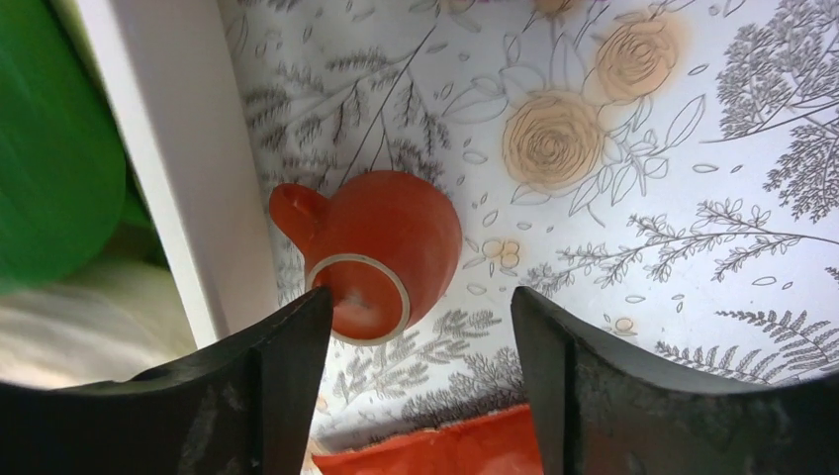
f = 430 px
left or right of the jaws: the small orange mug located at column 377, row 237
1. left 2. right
1
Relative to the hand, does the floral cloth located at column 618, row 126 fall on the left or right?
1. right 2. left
1
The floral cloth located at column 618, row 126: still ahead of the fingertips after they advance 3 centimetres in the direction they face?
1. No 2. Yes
2
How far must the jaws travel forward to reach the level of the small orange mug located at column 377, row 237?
1.3 centimetres
